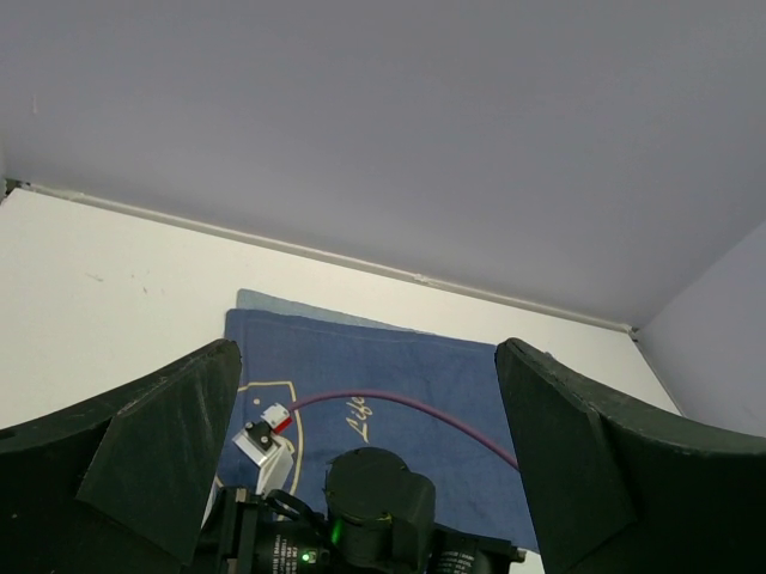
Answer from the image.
does the tool need to go right to center on the cloth seen at x=296, y=358
Answer:
No.
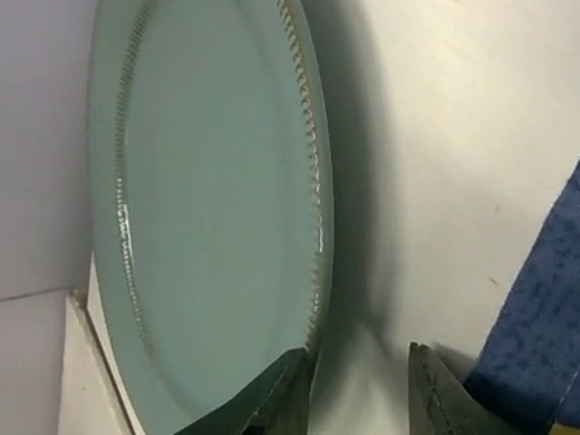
does the tool need to go right to center on the plate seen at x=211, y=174
Answer:
No.
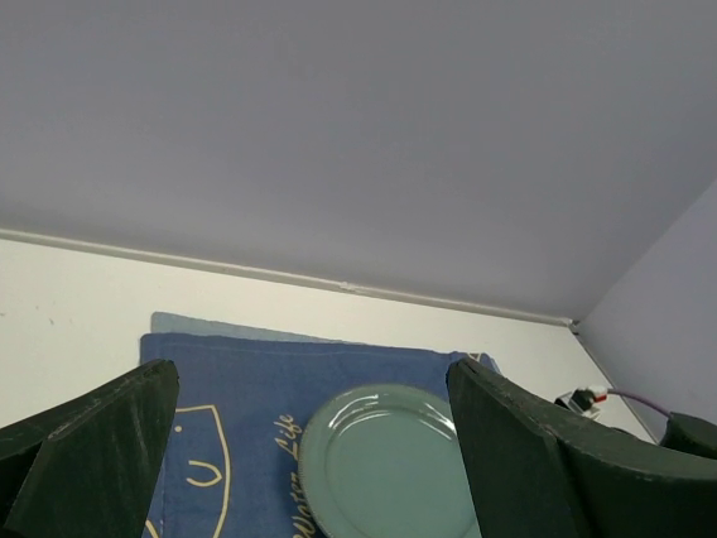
does the tool need to go right to center on the plate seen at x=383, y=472
Answer:
Yes.
